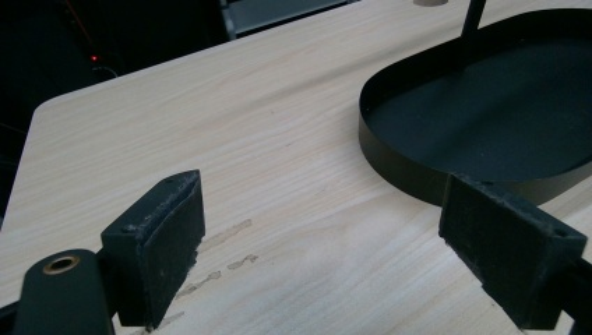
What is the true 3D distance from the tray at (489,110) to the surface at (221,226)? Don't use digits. Twenty-three centimetres
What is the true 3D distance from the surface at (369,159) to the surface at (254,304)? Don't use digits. Thirteen centimetres
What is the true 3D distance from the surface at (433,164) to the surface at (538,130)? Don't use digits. Nine centimetres
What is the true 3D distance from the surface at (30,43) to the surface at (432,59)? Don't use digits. One hundred eighteen centimetres
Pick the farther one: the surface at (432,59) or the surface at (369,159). The surface at (432,59)
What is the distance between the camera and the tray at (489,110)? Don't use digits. Twenty-five centimetres
